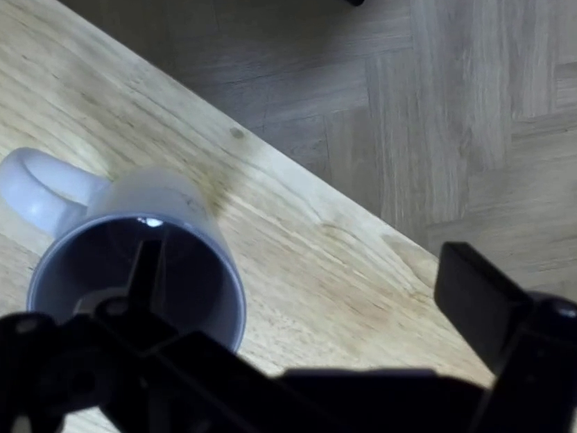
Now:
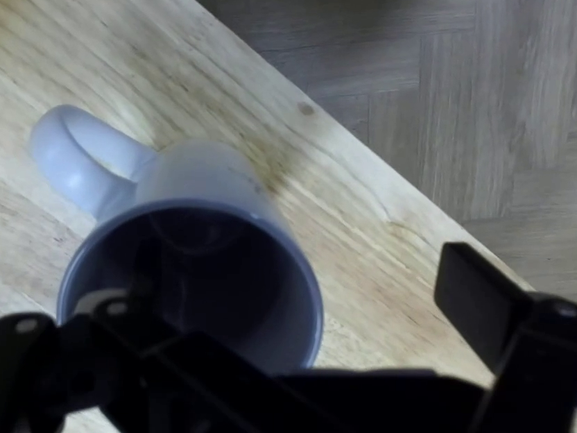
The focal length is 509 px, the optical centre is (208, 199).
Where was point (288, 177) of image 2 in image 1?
[229, 193]
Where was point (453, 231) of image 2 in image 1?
[380, 227]
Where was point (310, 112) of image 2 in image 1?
[241, 135]
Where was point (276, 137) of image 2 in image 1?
[214, 160]
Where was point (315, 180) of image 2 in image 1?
[253, 194]
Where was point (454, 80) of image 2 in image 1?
[401, 95]
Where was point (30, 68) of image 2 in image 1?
out of view
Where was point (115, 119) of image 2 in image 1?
[73, 156]
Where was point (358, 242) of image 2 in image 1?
[297, 245]
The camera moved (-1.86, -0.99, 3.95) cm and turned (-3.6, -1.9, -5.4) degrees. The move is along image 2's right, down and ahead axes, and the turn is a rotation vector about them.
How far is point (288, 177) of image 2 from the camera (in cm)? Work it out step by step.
In image 1: (229, 193)
Lens distortion: small
Without the rotation = (229, 193) rotated by (3.6, 1.9, 5.4) degrees = (248, 164)
Disparity in x = 248 - 288 = -40 px
Pixels from centre = 248 - 208 = 40 px
Depth = (focal length * move right - pixels from centre * move ahead) / disparity = (509 * (-1.86) - 40 * 3.95) / (-40) = (-946.74 - 158) / (-40) = -1104.74 / (-40) = 27.6 cm
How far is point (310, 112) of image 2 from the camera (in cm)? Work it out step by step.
In image 1: (241, 135)
Lens distortion: small
Without the rotation = (241, 135) rotated by (3.6, 1.9, 5.4) degrees = (266, 106)
Disparity in x = 266 - 310 = -44 px
Pixels from centre = 266 - 208 = 58 px
Depth = (focal length * move right - pixels from centre * move ahead) / disparity = (509 * (-1.86) - 58 * 3.95) / (-44) = (-946.74 - 229.1) / (-44) = -1175.84 / (-44) = 26.7 cm
